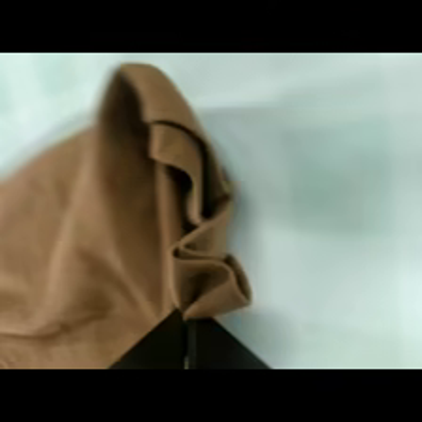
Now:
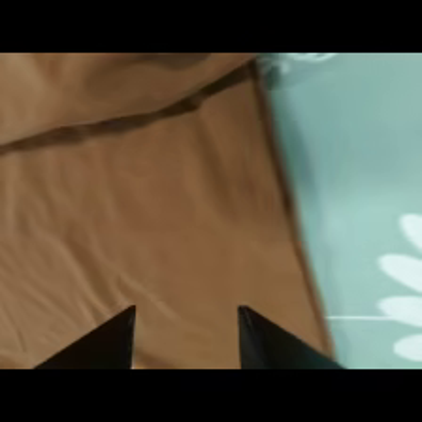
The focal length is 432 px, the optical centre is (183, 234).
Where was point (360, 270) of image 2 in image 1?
out of view
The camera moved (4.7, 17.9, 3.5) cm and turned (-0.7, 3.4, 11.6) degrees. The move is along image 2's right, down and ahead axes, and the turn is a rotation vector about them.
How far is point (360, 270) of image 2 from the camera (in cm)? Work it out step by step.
Same point in image 1: out of view, so can't triangulate
Estimated depth ≈ 20.7 cm
